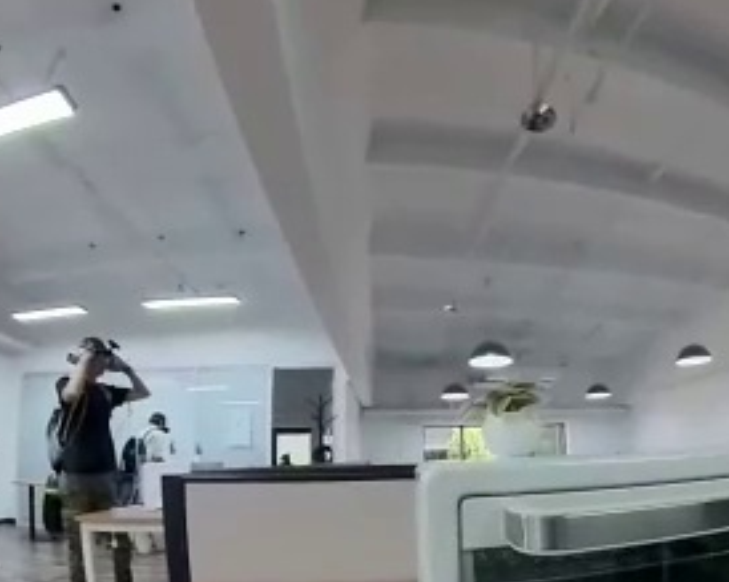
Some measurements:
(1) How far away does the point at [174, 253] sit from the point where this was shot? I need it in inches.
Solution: Approximately 203.9in.
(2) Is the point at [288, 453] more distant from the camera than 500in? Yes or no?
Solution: No.
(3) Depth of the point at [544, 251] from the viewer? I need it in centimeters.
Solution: Approximately 459.1cm.
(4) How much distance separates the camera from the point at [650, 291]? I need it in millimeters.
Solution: Approximately 4775mm.
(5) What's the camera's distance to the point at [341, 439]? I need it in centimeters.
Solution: Approximately 492.9cm.
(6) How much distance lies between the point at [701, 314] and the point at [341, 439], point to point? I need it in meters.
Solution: Approximately 5.662m.
